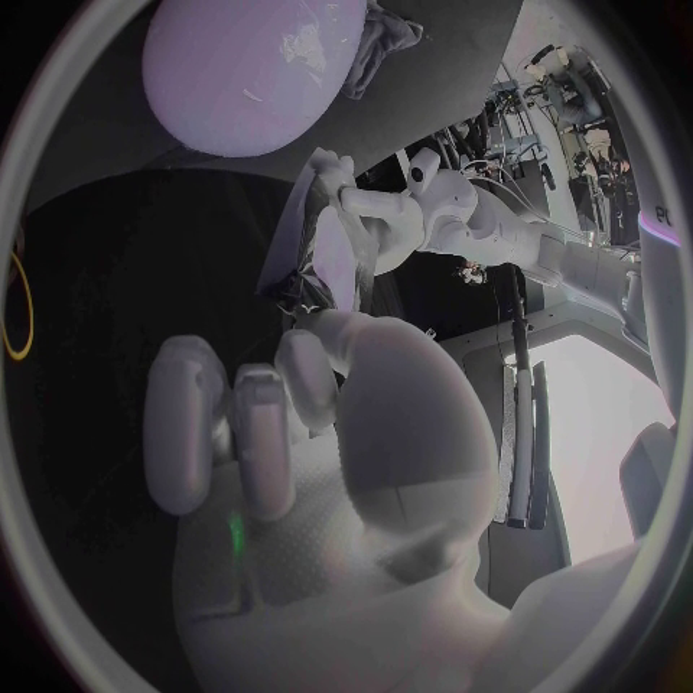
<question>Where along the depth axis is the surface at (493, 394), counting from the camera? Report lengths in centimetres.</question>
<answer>159 centimetres</answer>
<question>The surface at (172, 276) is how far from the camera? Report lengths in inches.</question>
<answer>17 inches</answer>
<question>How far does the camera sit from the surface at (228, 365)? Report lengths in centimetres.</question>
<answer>57 centimetres</answer>
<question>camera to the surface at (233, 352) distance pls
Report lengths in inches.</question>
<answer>23 inches</answer>
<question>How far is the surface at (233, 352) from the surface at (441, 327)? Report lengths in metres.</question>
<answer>2.87 metres</answer>
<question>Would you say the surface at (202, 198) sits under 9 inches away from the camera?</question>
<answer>no</answer>
